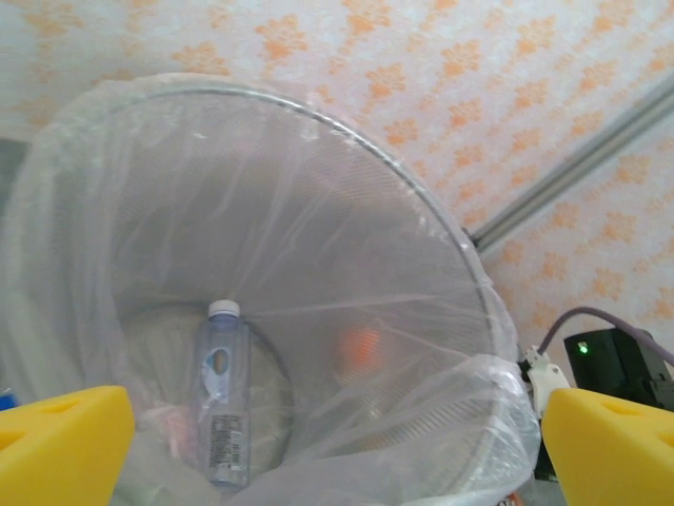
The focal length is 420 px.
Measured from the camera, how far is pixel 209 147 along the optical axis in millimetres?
269

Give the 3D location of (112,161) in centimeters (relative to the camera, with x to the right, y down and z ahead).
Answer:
(-10.4, -4.3, 19.4)

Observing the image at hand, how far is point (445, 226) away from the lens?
303mm

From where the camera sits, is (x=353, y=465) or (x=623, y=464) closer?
(x=623, y=464)

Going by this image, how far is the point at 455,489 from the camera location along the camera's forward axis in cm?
18.4

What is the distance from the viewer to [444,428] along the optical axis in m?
0.233

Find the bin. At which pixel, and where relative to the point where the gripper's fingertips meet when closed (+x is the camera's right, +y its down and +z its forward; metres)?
(421, 232), offset (0.066, -0.051, 0.218)

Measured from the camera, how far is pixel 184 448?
1.181 feet

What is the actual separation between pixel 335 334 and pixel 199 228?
154 millimetres

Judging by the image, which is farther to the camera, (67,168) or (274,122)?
(274,122)

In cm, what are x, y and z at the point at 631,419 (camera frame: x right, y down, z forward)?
(5.4, 3.0, 7.4)

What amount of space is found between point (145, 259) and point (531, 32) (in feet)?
1.667

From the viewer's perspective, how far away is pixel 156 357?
40.9cm

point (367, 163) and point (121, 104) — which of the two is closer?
point (121, 104)

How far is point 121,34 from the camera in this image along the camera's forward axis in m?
0.411

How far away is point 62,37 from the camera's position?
40.2cm

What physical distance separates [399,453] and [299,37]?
0.419 meters

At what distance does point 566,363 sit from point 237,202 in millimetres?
661
